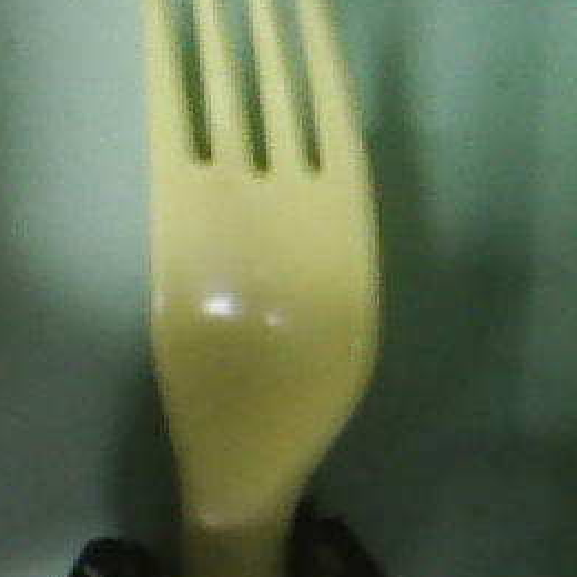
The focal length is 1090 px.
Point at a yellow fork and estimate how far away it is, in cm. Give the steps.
Location: (262, 245)
Endpoints: (162, 395), (362, 389)
Apparent span = √((362 − 162)² + (395 − 389)²) = 200 px
Actual span ≈ 2.0 cm
Depth = focal length × actual span ÷ apparent span = 1090 × 2.0 ÷ 200 = 10.9 cm
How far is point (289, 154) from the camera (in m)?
0.108
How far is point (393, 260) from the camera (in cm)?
11.5
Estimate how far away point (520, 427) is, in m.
0.118
